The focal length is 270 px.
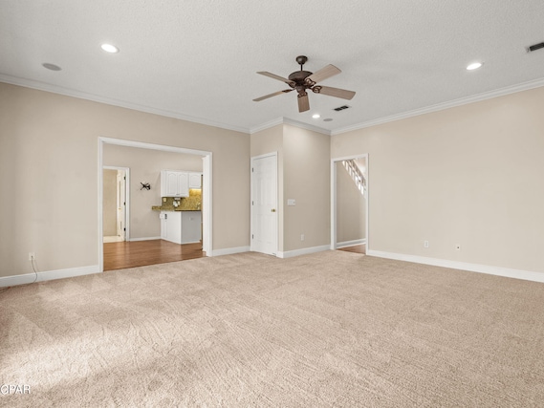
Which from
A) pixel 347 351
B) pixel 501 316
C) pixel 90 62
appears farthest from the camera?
pixel 90 62

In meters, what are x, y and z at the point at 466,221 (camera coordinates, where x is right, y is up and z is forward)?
(3.23, -0.29, 4.64)

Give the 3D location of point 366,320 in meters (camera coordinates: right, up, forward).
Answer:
(0.89, -1.10, 2.61)

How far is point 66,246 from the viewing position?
13.3 feet

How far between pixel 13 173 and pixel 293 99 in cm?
419

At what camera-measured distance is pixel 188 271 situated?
14.6 ft

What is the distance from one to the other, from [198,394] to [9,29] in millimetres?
3737

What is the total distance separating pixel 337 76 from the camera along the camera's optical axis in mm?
3754

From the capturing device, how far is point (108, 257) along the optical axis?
564 cm

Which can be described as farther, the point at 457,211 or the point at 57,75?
the point at 457,211

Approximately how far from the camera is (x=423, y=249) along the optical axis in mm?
5133

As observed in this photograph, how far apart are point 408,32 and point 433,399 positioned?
3124 millimetres

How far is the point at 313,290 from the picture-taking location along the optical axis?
3.49 m

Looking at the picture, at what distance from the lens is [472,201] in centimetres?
457

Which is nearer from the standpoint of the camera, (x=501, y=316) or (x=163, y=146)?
(x=501, y=316)

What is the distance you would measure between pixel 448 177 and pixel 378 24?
3239 millimetres

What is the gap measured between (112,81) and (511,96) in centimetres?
589

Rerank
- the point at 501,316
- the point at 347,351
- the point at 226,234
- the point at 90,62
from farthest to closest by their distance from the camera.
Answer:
the point at 226,234 > the point at 90,62 > the point at 501,316 > the point at 347,351

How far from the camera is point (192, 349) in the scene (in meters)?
2.08

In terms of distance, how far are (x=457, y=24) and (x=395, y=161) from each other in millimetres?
3050

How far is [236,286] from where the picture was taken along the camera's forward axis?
3.68 metres

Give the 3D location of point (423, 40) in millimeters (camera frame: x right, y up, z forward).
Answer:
(1600, 1734, 2941)

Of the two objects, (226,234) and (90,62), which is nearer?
(90,62)
